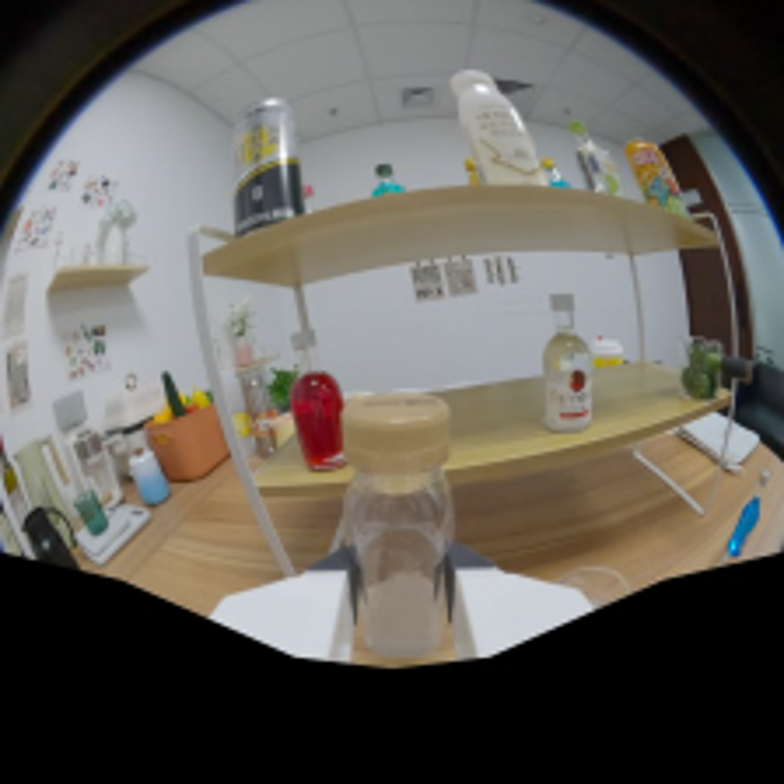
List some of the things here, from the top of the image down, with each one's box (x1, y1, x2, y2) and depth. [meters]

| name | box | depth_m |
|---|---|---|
| wooden two-tier shelf | [192, 186, 728, 536] | 0.233 |
| clear glass liquor bottle | [542, 294, 592, 430] | 0.181 |
| red liquid bottle | [290, 350, 346, 472] | 0.200 |
| orange basket | [144, 406, 228, 483] | 0.552 |

